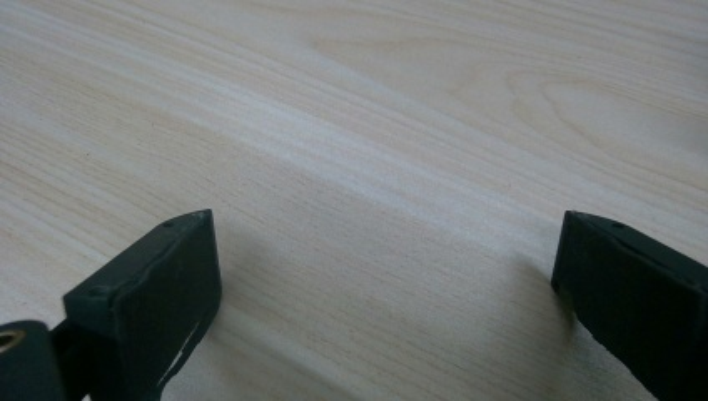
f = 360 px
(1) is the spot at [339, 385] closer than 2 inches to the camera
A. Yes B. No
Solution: B. No
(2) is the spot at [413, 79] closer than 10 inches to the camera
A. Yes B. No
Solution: A. Yes
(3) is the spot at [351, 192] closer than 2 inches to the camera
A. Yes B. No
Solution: B. No
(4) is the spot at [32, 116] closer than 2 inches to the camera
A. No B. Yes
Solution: A. No
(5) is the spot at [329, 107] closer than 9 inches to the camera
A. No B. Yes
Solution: B. Yes
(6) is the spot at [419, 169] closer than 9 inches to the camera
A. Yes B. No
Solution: A. Yes
